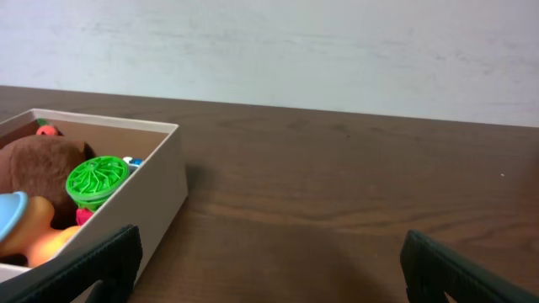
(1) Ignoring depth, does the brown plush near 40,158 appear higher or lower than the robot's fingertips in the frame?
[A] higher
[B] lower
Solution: [A]
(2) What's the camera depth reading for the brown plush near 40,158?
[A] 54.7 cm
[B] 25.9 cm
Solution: [B]
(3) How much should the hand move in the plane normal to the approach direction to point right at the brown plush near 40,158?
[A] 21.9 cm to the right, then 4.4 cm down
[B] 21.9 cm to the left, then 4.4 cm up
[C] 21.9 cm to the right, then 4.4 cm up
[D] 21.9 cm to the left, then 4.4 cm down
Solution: [D]
